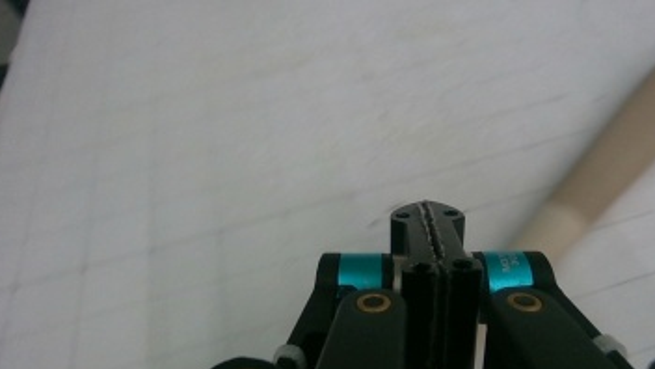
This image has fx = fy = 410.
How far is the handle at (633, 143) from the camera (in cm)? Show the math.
Physical size: about 2.1 cm
Opposite edges: (611, 121), (652, 162)
Size in the image = sqrt((652 - 611)^2 + (162 - 121)^2) = 58 px
Depth = focal length * physical size / size in the image = 410 * 2.1 / 58 = 14.8 cm
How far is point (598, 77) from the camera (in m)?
0.168
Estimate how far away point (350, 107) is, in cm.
16.9
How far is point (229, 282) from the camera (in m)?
0.132
